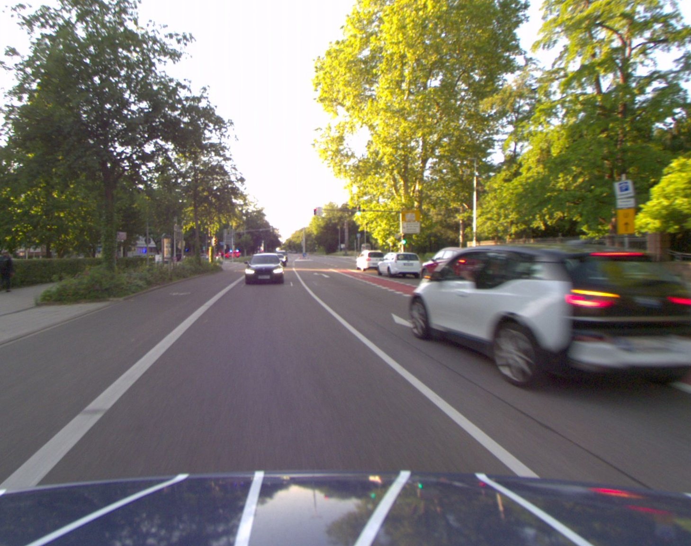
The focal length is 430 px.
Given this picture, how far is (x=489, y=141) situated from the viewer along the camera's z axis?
37.4 meters

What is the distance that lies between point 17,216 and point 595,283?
29.2m

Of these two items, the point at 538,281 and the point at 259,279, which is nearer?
the point at 538,281

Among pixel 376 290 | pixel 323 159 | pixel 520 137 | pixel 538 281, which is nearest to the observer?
pixel 538 281

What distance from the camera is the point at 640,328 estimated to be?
3.98 m

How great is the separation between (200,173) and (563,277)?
3134 centimetres

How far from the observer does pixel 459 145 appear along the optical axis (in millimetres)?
40256

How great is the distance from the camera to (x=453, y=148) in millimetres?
40638

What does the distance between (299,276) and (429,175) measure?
24591 millimetres

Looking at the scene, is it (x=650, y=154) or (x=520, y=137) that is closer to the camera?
(x=650, y=154)

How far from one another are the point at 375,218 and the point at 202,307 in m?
41.6

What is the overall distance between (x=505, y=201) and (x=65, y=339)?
94.8 feet

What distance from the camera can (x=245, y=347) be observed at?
24.3 ft

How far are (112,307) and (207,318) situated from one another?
4408mm

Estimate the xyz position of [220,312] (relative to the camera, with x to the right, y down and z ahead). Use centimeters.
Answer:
(-351, 110, 1145)

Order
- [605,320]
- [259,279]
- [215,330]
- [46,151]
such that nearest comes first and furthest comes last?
1. [605,320]
2. [215,330]
3. [46,151]
4. [259,279]

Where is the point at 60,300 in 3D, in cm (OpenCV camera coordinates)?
(-931, 94, 1255)

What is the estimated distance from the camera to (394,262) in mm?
25333

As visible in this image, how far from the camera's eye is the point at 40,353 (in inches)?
267

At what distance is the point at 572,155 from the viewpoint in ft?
84.2

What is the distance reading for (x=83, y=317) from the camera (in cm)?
1057

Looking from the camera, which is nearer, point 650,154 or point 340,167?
point 650,154

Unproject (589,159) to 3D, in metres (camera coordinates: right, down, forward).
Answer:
(11.78, -5.74, 24.37)
